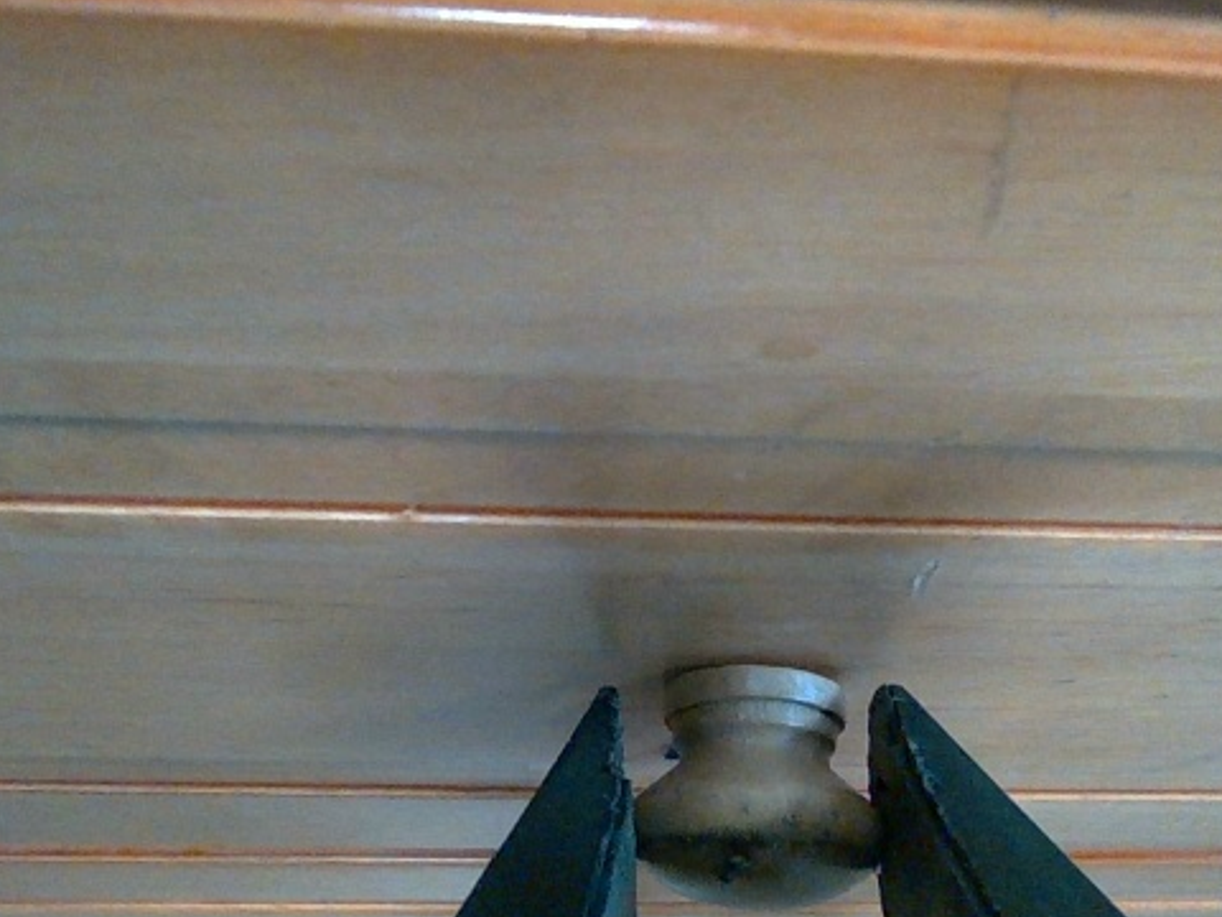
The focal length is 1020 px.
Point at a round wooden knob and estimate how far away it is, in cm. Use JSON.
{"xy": [757, 806], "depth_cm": 8.7}
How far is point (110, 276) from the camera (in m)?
0.056
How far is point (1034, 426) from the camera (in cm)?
6.5
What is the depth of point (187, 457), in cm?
6.6
